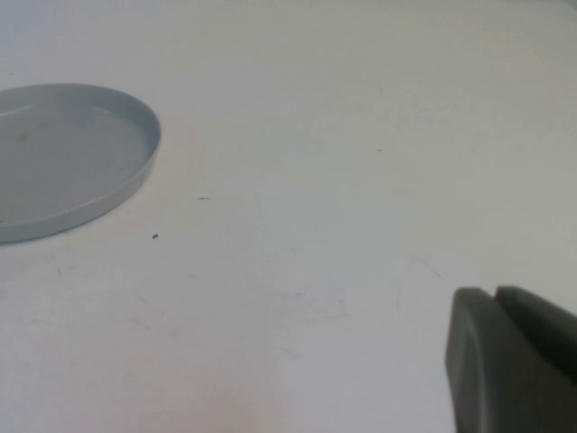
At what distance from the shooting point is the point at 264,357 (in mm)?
257

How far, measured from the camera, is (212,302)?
0.281 metres

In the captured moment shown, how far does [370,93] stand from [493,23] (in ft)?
0.761

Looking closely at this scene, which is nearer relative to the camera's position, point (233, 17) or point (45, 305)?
point (45, 305)

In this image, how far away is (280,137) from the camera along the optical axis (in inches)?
15.94

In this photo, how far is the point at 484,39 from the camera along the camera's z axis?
561mm

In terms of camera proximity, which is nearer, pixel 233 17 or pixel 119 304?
pixel 119 304

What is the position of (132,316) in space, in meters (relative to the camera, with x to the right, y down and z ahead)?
(-0.074, 0.047, 0.273)

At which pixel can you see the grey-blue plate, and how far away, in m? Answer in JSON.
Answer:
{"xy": [63, 162], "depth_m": 0.364}

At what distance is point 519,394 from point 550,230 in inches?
11.47

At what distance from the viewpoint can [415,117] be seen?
1.423ft

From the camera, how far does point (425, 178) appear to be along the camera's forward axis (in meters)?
0.372

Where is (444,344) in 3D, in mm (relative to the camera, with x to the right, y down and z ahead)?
(80, 60, 268)

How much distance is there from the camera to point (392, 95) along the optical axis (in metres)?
0.462

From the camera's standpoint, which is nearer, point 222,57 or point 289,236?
point 289,236

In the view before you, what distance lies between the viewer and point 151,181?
358mm

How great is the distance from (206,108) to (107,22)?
206mm

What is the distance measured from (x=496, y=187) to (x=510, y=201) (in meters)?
0.016
